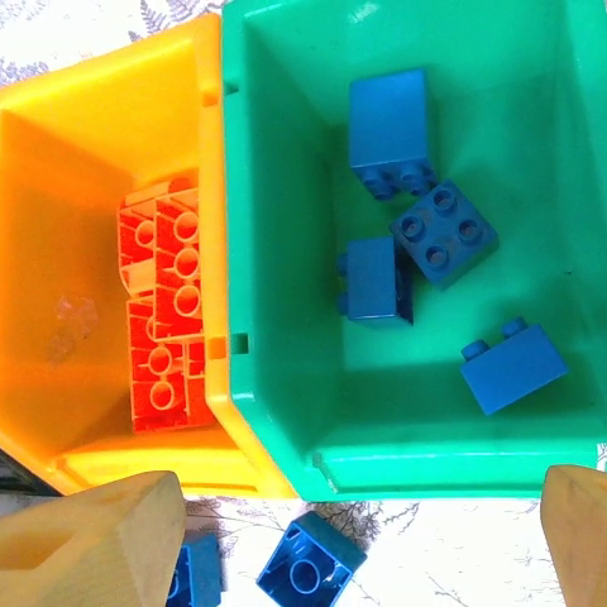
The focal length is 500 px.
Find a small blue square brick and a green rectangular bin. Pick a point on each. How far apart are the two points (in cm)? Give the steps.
Small blue square brick: pixel (444, 233), depth ≈ 19.5 cm
Green rectangular bin: pixel (366, 414), depth ≈ 21.3 cm
Offset across the image ≈ 8.1 cm
Depth offset = 21.3 − 19.5 = 1.8 cm
Distance = √(offset across the image² + depth offset²) = √(8.1² + 1.8²) = 8.3 cm
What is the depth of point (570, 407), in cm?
18.1
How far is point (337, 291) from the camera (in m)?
0.221
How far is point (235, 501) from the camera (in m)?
0.233
